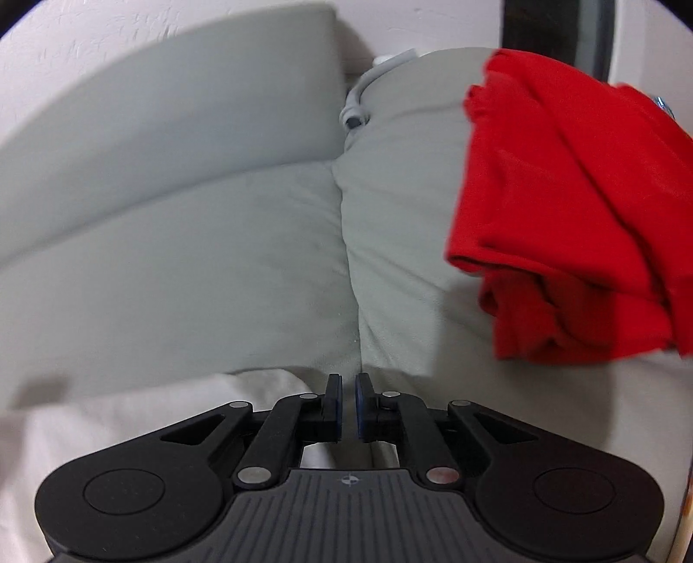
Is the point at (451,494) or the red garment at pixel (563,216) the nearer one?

Between the point at (451,494) and the red garment at pixel (563,216), the one that comes first in depth is the point at (451,494).

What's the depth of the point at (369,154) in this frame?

The point at (369,154) appears at a camera distance of 28.7 centimetres.

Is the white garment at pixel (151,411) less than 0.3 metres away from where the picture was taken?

Yes.

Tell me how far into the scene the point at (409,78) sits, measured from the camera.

The depth of the point at (409,78) is 32.9 centimetres.

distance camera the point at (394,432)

From the viewpoint of this photo, the point at (394,432) is 9.4 centimetres away.

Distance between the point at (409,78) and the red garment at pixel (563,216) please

Measured point to point, the point at (409,78) and the red garment at pixel (563,216) are 32.2 centimetres apart.

